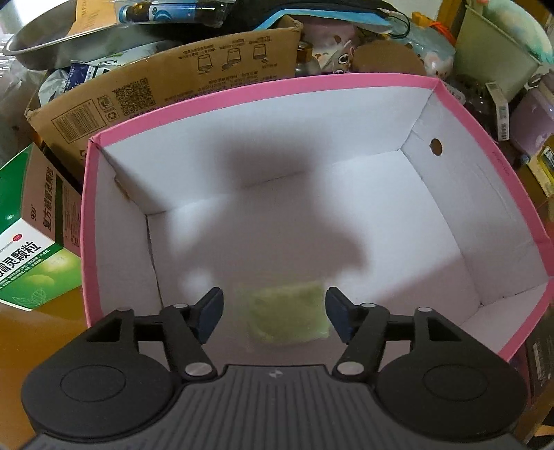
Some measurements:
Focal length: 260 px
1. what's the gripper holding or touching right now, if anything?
Possibly the pale greenish item between its fingertips; contact isn't clear
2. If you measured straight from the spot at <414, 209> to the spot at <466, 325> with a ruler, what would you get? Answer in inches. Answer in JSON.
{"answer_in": 4.9}
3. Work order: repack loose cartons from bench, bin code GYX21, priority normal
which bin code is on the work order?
The bin code on the work order is GYX21.
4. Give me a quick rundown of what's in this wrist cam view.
A white open box with a pink rim fills most of the frame, with a pale greenish, blurry-edged rectangular item near its bottom middle. Two black gripper fingers reach in from the lower edge. Around the box there's clutter, including a brown cardboard box behind it and a green and white carton on the left.
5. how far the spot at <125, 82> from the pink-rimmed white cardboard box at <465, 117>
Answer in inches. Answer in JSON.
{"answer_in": 10.4}
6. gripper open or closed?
Open, with a gap between the fingers
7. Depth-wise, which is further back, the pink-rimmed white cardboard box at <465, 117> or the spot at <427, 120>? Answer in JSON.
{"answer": "spot at <427, 120>"}
